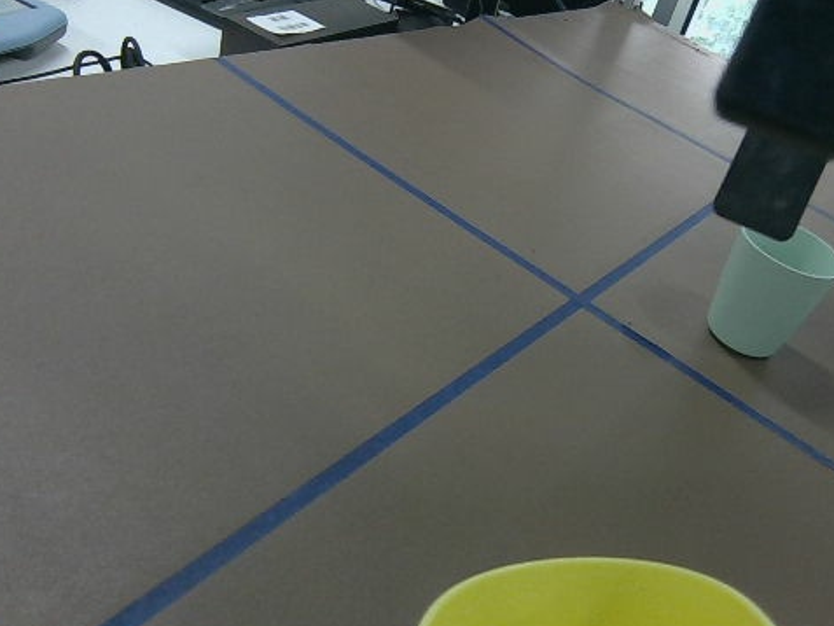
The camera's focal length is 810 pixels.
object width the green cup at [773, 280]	7cm
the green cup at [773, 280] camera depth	55cm
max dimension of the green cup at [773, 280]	11cm
